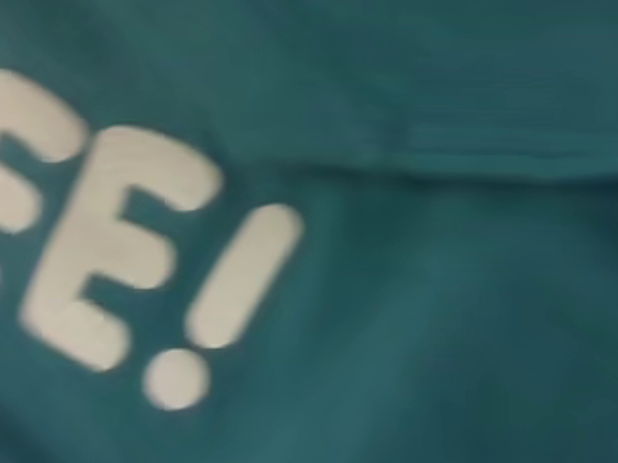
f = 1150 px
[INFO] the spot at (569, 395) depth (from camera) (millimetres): 247
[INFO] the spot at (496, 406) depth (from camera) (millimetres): 248
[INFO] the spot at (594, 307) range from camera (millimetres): 247
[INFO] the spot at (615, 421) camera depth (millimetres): 244
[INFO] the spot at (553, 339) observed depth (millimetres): 249
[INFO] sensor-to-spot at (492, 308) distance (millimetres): 249
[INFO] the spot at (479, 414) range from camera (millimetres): 248
